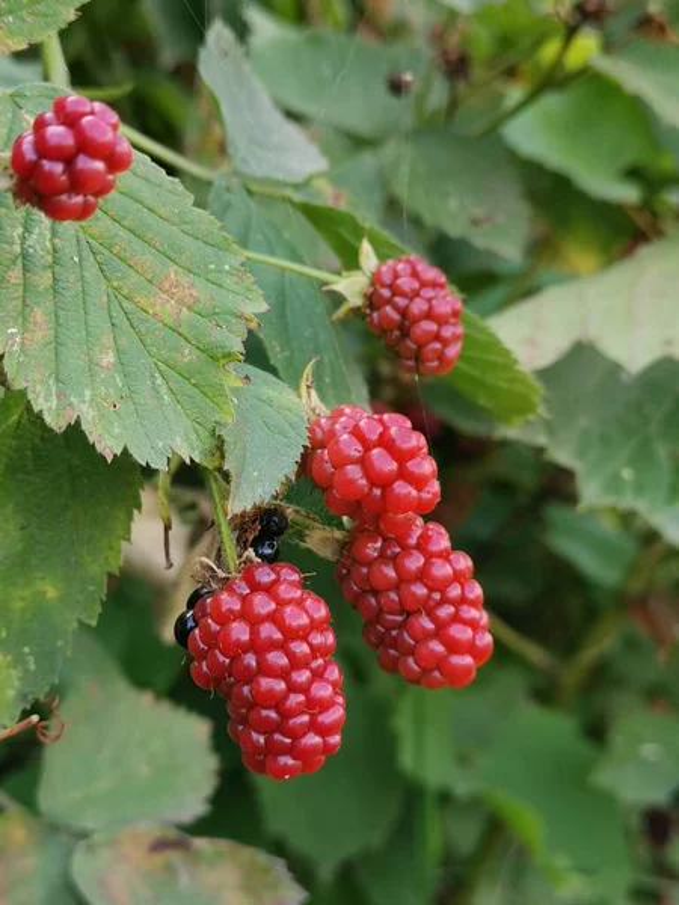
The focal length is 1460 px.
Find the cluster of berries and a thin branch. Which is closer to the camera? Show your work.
Cluster of berries: pixel (397, 548), depth: about 17.5 cm
Thin branch: pixel (533, 89), depth: about 28.0 cm
Comparison: 17.5 < 28.0
Closer to the camera: cluster of berries
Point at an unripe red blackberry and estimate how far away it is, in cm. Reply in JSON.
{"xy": [272, 668], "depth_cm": 16.5}
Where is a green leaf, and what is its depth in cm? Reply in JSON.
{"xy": [480, 343], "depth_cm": 21.6}
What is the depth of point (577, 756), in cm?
35.1
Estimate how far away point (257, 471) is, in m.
0.170
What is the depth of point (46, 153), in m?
0.150
